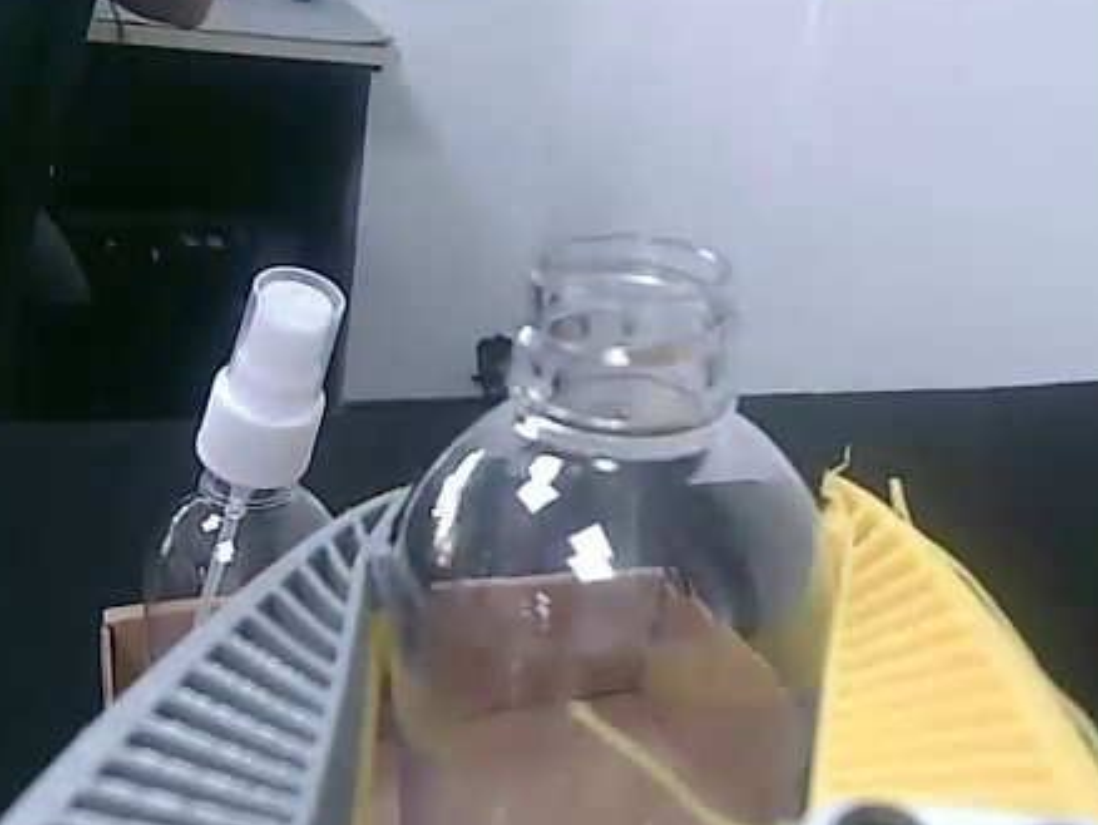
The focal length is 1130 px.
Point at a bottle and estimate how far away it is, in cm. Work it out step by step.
Pixel: (607, 578)
Opposite edges: (377, 581), (831, 581)
Size in the image = 831 - 377 = 454 px
Real size ≈ 4.4 cm
Depth = focal length · real size / size in the image = 1130 · 4.4 / 454 = 11.0 cm
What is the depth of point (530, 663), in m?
0.103
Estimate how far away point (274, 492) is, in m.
0.235
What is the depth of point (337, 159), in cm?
161.7
